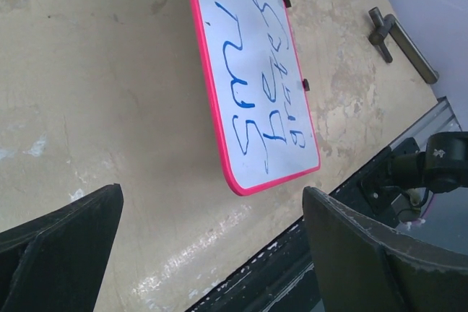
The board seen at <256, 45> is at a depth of 0.340 m.
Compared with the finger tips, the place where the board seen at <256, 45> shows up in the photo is higher.
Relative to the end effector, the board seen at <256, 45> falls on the right.
